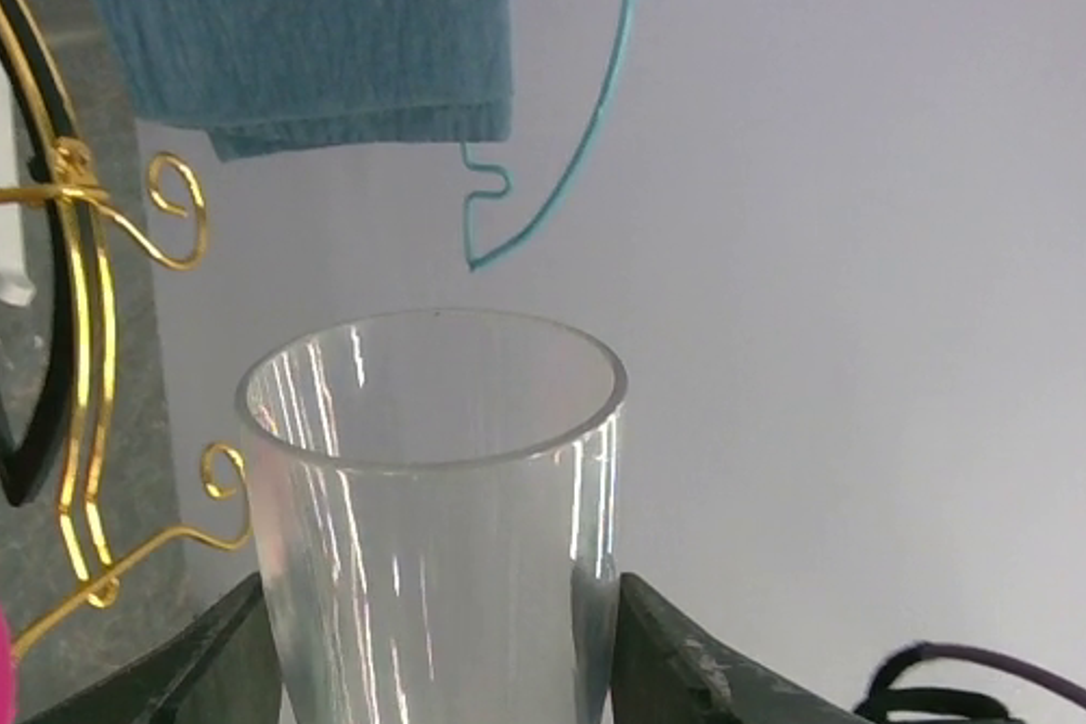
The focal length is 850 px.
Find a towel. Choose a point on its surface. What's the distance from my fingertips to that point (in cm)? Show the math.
Where the fingertips would meet: at (443, 574), depth ~ 14.9 cm
Towel: at (274, 48), depth ~ 49.4 cm
Forward = object depth - fingertip depth = 49.4 - 14.9 = 34.5 cm
Right of the fingertips ~ -10.5 cm
Down from the fingertips ~ -26.4 cm
Straight-line distance = sqrt(forward**2 + right**2 + down**2) = sqrt(34.5**2 + (-10.5)**2 + (-26.4)**2) = 44.7 cm
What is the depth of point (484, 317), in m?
0.137
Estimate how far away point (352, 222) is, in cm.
82.7
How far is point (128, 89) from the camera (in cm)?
50.7
